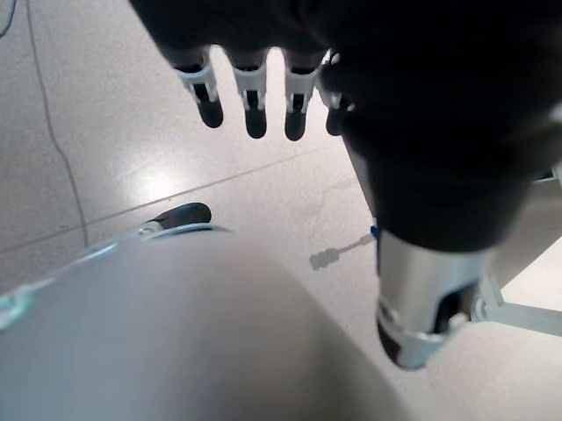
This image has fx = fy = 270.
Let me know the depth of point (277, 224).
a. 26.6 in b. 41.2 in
a. 26.6 in
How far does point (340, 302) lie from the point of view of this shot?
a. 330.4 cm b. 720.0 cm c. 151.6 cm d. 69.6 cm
d. 69.6 cm
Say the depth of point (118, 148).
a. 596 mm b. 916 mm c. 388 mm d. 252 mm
a. 596 mm
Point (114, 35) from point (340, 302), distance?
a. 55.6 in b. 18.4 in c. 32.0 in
c. 32.0 in
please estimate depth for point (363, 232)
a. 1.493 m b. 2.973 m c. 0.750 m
c. 0.750 m
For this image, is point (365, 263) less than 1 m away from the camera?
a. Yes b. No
a. Yes
